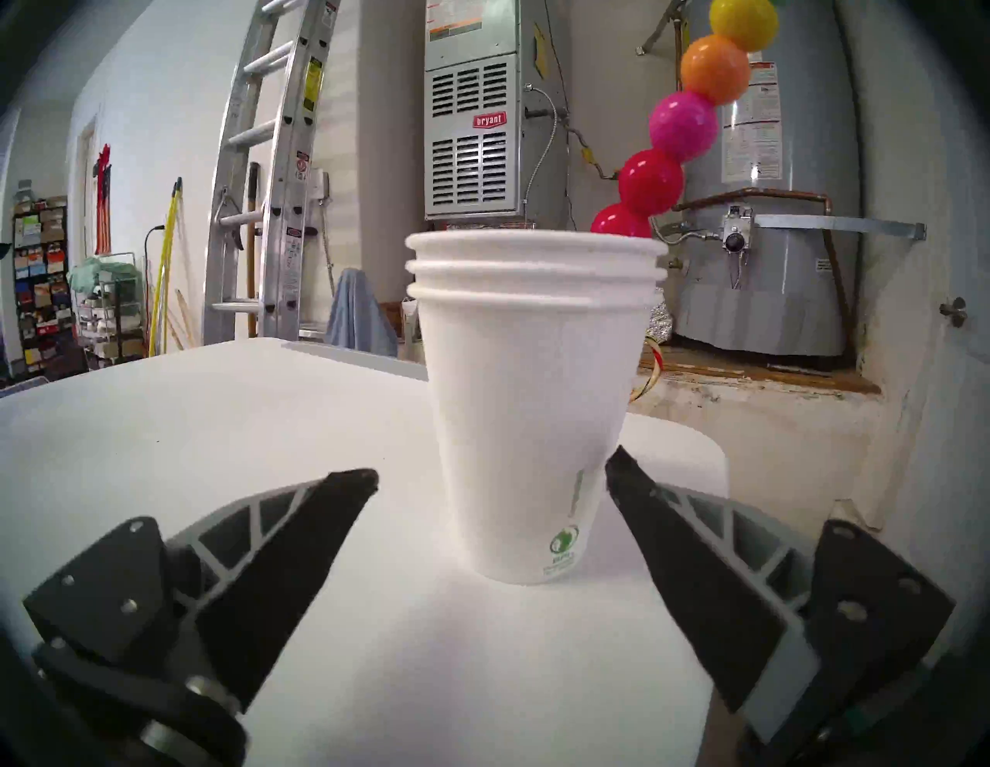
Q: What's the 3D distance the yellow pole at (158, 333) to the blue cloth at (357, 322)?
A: It's about 175.7 centimeters.
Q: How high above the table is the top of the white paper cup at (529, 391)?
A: Its top is 10.7 centimeters up.
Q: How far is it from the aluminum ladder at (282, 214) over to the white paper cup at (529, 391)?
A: I'd say 129.5 centimeters.
